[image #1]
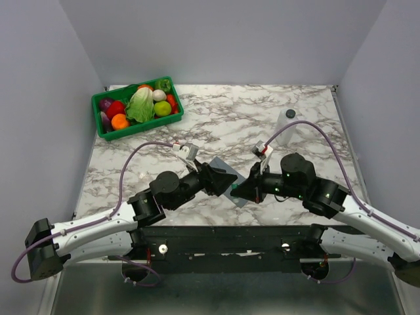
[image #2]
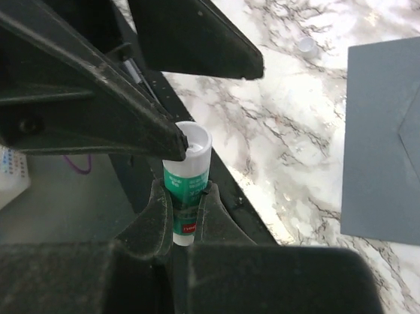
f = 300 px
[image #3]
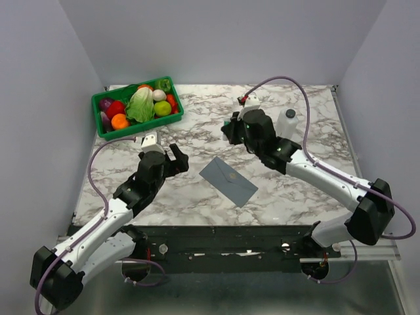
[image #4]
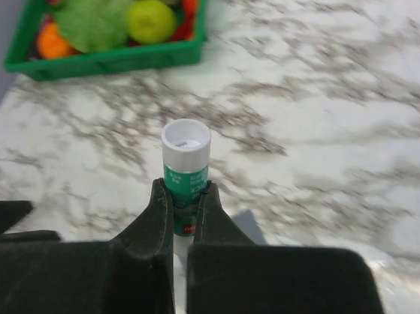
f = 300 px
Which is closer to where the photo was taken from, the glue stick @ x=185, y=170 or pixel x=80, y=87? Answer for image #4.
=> the glue stick @ x=185, y=170
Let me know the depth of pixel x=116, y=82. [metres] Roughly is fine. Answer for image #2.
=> 0.09 meters
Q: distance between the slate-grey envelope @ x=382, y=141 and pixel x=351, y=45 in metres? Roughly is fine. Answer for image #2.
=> 0.12 meters
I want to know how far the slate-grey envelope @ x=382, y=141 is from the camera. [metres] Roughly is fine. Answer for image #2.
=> 0.32 meters
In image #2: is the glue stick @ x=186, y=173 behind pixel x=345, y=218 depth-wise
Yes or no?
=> no
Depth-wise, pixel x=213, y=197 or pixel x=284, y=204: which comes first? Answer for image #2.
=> pixel x=213, y=197
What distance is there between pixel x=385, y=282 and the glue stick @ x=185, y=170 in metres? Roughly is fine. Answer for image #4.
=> 0.31 meters
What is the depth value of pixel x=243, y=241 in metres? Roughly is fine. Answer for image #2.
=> 0.08 meters
